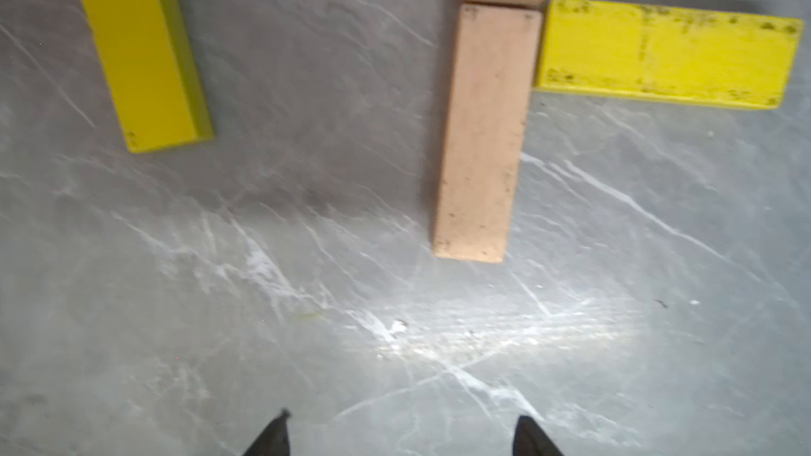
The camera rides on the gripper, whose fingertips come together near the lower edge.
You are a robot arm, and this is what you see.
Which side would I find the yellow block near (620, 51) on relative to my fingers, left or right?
Should be right.
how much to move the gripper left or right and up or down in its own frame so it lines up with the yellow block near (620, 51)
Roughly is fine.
It's 3 inches to the right and 3 inches up in the gripper's frame.
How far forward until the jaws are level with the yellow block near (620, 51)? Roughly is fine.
The yellow block near (620, 51): 3 inches.
